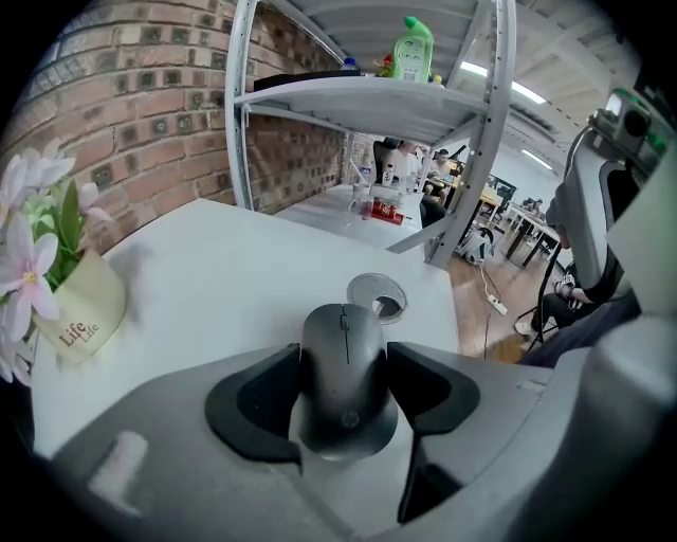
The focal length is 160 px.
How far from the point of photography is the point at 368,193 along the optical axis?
671 millimetres

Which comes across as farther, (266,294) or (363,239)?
(363,239)

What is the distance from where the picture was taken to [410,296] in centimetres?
16.6

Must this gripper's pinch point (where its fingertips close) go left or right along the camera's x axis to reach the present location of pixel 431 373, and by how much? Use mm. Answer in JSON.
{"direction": "right", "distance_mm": 29}

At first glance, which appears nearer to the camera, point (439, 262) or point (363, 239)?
point (439, 262)

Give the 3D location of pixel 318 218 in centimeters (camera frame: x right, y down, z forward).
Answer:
(-9.2, -19.6, 63.9)

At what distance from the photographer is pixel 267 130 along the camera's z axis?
443 millimetres

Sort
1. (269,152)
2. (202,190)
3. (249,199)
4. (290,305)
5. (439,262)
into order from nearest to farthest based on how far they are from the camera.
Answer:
(290,305) < (439,262) < (202,190) < (249,199) < (269,152)

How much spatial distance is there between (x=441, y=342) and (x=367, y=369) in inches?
3.50

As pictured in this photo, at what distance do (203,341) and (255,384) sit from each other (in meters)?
0.098

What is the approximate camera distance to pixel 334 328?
0.103 meters

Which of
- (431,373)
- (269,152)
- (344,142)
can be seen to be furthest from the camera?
(344,142)

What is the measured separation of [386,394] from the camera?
0.080 m

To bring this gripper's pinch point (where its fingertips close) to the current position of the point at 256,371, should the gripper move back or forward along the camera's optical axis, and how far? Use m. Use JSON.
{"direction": "back", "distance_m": 0.057}

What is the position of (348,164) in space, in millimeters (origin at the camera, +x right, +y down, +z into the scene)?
(57, -798, 1132)

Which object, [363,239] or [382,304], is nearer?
[382,304]

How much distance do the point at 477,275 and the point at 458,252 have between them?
40.6 centimetres

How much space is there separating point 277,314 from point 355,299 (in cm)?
7.5

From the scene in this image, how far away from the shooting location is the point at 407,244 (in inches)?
12.71

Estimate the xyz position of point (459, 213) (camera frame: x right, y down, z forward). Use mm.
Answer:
(217, -97, 247)

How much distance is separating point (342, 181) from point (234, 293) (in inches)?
50.82

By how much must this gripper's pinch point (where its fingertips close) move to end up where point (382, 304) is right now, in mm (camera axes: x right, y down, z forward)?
(33, -15, 44)

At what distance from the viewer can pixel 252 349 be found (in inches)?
4.19

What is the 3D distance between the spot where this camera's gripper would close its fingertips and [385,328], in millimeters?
40

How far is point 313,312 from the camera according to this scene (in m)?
0.112

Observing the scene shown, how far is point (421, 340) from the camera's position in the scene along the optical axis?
0.419 feet

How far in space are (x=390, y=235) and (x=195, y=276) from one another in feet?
1.869
